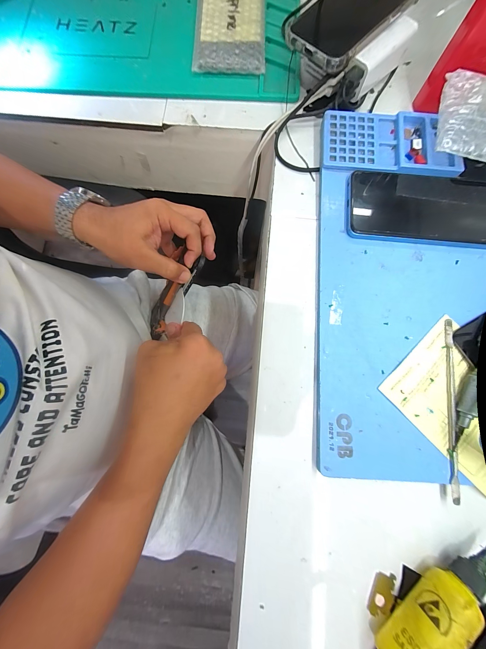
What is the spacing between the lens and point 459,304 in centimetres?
24.6

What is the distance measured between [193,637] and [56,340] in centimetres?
127.0

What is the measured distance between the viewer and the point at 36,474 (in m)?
0.216

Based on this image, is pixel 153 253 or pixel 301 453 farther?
pixel 153 253

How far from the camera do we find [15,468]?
0.644 feet

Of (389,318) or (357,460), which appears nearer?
(357,460)

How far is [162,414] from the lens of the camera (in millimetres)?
220

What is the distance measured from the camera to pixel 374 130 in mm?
271

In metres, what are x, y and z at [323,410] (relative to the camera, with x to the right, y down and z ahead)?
(0.075, 0.079, 0.222)

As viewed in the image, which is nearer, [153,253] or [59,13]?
[153,253]

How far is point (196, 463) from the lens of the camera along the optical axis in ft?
1.300

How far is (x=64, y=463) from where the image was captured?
23.8 cm

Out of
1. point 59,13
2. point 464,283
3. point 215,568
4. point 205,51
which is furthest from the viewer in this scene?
point 215,568

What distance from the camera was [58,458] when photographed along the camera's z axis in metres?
0.231

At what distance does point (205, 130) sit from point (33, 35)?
27.1cm

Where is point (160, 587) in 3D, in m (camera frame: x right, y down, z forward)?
(-0.301, 0.955, 0.873)

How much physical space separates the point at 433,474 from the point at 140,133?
490 millimetres

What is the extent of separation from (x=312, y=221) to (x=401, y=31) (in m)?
0.231

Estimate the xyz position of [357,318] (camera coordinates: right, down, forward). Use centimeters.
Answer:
(11.4, -0.6, 24.0)

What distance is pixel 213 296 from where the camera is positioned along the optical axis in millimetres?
434

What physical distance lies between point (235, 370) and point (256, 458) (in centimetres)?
26.4

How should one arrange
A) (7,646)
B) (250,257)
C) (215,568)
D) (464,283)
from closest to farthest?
1. (7,646)
2. (464,283)
3. (250,257)
4. (215,568)

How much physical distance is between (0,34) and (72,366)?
0.458m
